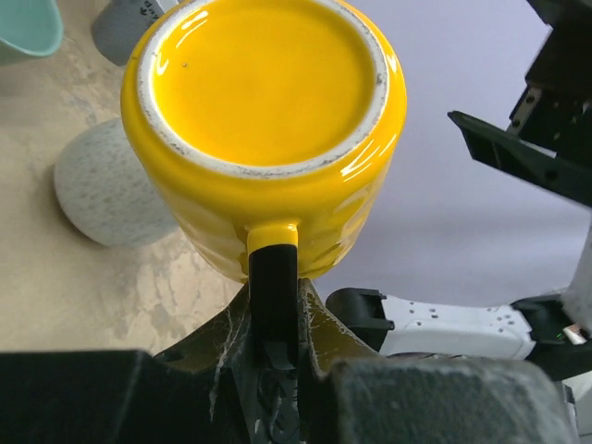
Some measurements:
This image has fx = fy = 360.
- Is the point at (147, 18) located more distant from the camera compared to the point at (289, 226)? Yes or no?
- Yes.
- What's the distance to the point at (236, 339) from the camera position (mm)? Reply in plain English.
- The camera is separated from the point at (236, 339) by 84 millimetres.
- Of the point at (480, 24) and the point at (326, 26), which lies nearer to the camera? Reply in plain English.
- Checking the point at (480, 24) against the point at (326, 26), the one with less depth is the point at (326, 26).
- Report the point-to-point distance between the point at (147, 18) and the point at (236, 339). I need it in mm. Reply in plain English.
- Straight-line distance, the point at (147, 18) to the point at (236, 339): 382 millimetres.
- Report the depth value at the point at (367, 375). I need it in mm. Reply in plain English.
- In this image, the depth of the point at (367, 375) is roughly 32 millimetres.
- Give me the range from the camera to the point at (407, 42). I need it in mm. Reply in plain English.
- The point at (407, 42) is at a depth of 620 millimetres.
